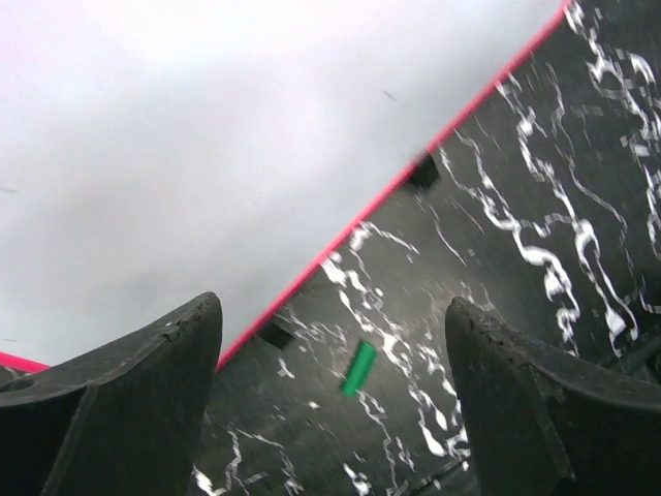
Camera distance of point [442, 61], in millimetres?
278 mm.
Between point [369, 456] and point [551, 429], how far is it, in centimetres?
29.3 cm.
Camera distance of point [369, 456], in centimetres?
33.7 cm.
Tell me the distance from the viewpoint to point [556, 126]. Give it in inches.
14.1 in.
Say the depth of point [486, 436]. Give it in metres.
0.105 m.
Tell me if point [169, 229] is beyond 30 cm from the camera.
Nope.
